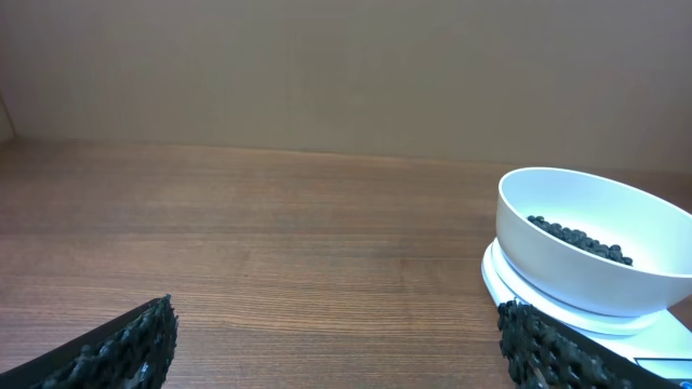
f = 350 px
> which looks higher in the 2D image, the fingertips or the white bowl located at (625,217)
the white bowl located at (625,217)
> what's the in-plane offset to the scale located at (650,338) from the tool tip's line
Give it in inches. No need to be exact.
10 inches to the right, then 6 inches down
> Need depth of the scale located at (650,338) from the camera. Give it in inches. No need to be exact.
approx. 11 inches
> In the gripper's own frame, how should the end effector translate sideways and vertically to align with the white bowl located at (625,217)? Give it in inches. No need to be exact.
11 inches to the right, then 4 inches down
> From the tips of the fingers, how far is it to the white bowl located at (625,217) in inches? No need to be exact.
approx. 15 inches
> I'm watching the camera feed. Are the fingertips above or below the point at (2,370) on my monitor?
above
